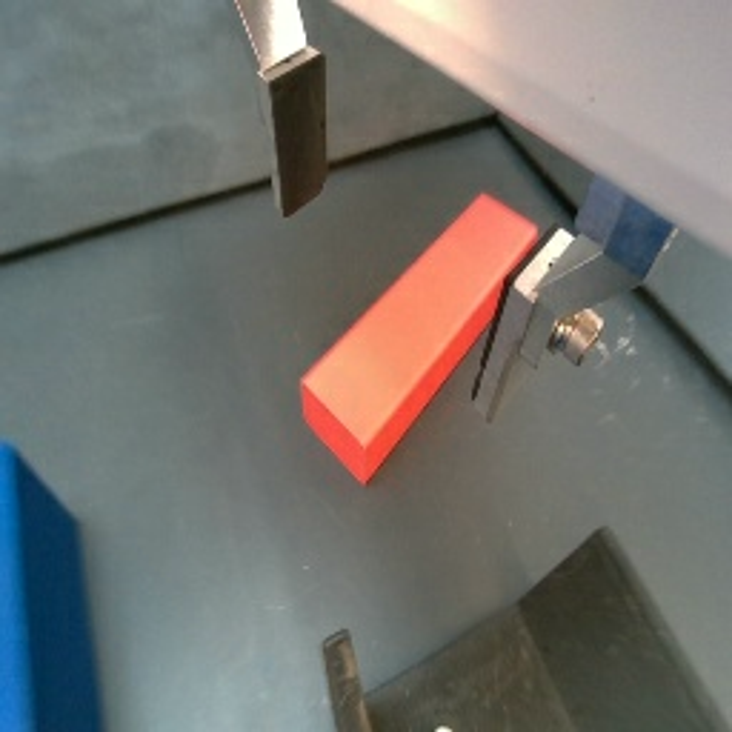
Need depth of pixel column 58, row 61 from the camera.
(a) 449 mm
(b) 270 mm
=> b
How far away does pixel column 301, row 361 sit from the point where this was shot?
(a) 242 mm
(b) 129 mm
(c) 853 mm
(d) 455 mm
=> a
Which object lies further away from the lens, pixel column 567, row 518 or pixel column 644, row 258?
(a) pixel column 644, row 258
(b) pixel column 567, row 518
=> b
Okay, how far behind pixel column 641, row 221 does pixel column 401, row 112 sit?
(a) 1062 mm
(b) 514 mm
(c) 249 mm
(d) 2195 mm
=> c
Compute the norm of the vector from pixel column 401, row 112 to pixel column 567, row 518.
(a) 124 mm
(b) 243 mm
=> b
Q: distance between pixel column 301, row 361 and pixel column 641, row 221?
(a) 180 mm
(b) 85 mm
=> a
Would you say pixel column 507, row 364 sits under 50 mm away from the camera?
(a) No
(b) Yes
=> a
